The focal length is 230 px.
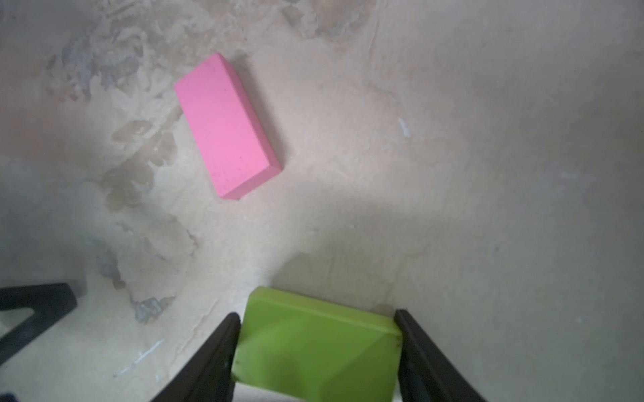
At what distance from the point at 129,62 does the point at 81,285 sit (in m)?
0.131

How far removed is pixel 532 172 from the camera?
0.302ft

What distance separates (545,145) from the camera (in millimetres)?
92

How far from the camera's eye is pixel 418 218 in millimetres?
100

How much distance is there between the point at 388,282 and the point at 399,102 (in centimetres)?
7.7

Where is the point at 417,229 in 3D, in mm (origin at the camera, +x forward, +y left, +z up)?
(100, -44, -12)

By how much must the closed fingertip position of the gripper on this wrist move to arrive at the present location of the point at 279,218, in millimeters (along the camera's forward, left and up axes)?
(17, 20, 42)

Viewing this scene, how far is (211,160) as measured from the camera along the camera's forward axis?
0.347 feet

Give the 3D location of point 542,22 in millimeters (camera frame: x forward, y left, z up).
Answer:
(95, -95, 69)

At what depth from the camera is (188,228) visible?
12.4cm

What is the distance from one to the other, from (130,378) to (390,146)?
182mm

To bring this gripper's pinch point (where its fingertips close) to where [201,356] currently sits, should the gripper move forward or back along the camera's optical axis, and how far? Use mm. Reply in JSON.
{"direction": "back", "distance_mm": 25}

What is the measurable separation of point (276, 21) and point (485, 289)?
15.5 centimetres

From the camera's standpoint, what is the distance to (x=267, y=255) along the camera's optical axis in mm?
113

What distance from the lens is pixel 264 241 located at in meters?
0.114

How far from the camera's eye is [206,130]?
107 millimetres

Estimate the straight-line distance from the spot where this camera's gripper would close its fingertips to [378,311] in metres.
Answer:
0.027

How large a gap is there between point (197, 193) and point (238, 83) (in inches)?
2.30

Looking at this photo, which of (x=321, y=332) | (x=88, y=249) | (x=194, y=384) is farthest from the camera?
(x=88, y=249)

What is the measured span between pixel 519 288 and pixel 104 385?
21.7 centimetres

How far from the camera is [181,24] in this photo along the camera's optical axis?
0.133m

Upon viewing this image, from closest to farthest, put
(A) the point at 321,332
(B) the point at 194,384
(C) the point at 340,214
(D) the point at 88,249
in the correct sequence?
(B) the point at 194,384 < (A) the point at 321,332 < (C) the point at 340,214 < (D) the point at 88,249

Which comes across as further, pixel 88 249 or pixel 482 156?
pixel 88 249

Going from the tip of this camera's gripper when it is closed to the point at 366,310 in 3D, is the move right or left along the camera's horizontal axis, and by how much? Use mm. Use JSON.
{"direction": "right", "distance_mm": 21}

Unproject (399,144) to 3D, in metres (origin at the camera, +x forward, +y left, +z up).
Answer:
(0.103, -0.037, 0.023)

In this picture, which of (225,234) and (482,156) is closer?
(482,156)

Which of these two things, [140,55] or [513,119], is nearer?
[513,119]
